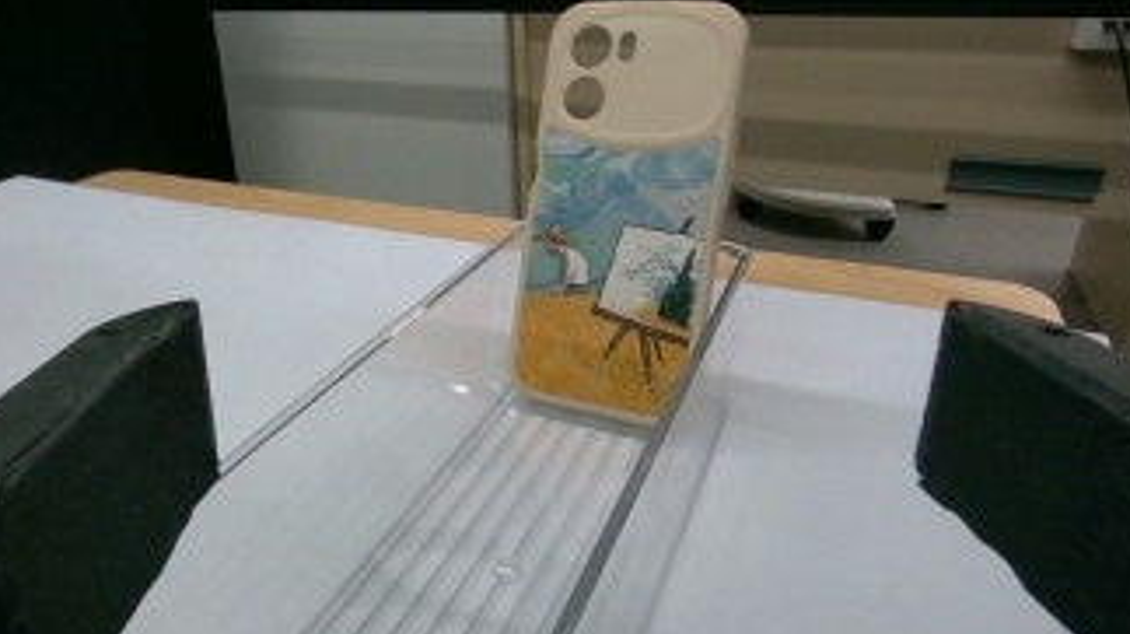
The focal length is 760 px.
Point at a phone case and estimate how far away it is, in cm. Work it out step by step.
Position in the image: (631, 211)
Edges: (600, 409), (654, 0)
Size in the image = sqrt((654 - 600)^2 + (409 - 0)^2) = 413 px
Real size: about 16.5 cm
Distance from the camera = focal length * real size / size in the image = 760 * 16.5 / 413 = 30.4 cm
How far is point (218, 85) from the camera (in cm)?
160.7
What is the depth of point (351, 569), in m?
0.25
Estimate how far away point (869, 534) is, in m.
0.25
